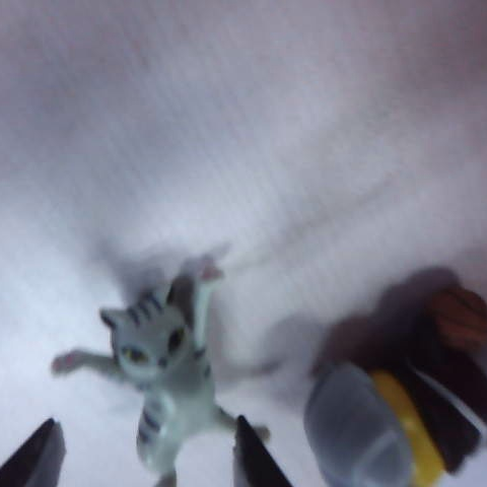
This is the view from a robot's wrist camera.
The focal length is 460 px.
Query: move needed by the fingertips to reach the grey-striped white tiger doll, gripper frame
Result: right 0.1 cm / up 1.0 cm / forward 1.6 cm
